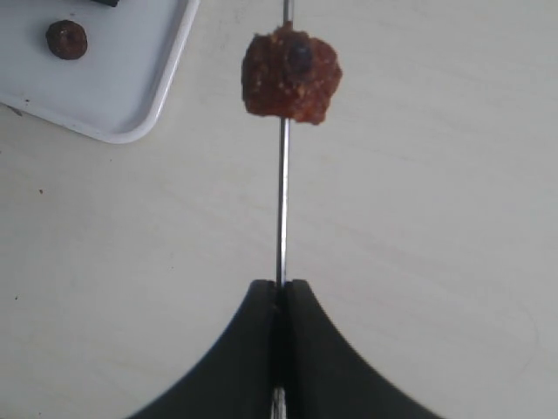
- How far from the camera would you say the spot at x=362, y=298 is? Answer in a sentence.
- The photo places the spot at x=362, y=298 at a depth of 27.0 centimetres.
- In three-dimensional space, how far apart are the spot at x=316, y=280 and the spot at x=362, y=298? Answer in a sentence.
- The spot at x=316, y=280 and the spot at x=362, y=298 sit about 3.0 centimetres from each other.
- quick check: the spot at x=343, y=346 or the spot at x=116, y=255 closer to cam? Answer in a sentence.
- For the spot at x=343, y=346 versus the spot at x=116, y=255, closer to the camera is the spot at x=343, y=346.
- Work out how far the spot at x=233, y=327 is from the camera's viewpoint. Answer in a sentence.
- Judging by eye, the spot at x=233, y=327 is 8.9 centimetres from the camera.
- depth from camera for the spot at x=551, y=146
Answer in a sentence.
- The estimated depth of the spot at x=551, y=146 from the camera is 25.3 centimetres.
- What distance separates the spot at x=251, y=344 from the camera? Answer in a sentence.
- The spot at x=251, y=344 appears at a camera distance of 8.3 centimetres.
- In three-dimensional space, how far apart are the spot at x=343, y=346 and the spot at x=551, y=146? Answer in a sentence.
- In the real scene, the spot at x=343, y=346 and the spot at x=551, y=146 are separated by 23.2 centimetres, point to point.
